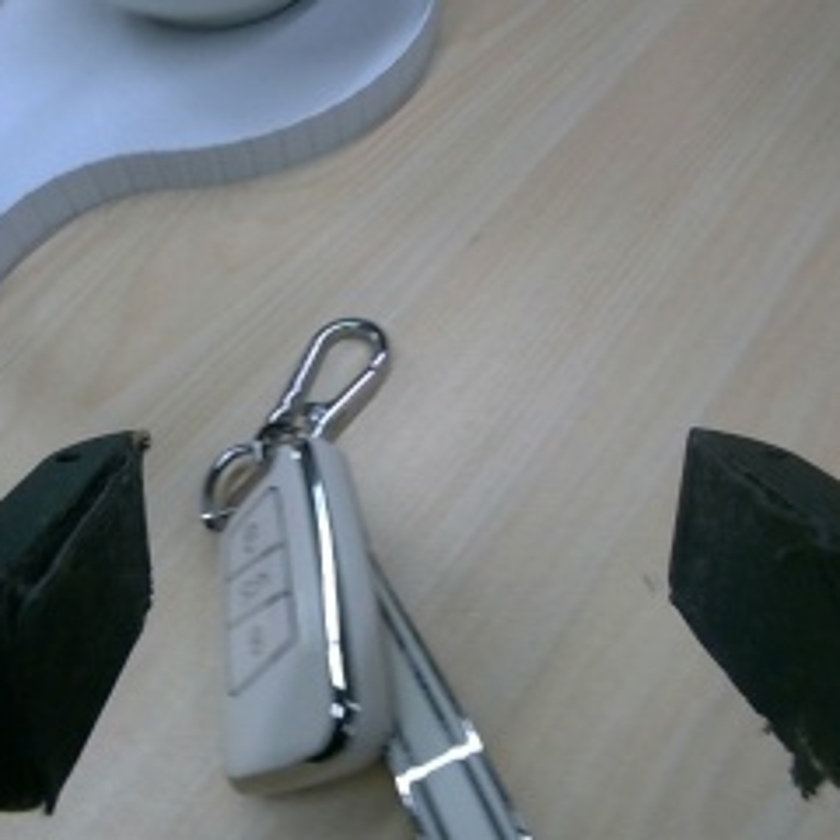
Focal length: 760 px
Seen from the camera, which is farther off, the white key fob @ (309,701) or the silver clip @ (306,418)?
the silver clip

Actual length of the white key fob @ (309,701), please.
around 6.7 centimeters

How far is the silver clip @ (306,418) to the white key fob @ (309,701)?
around 7.9 centimeters

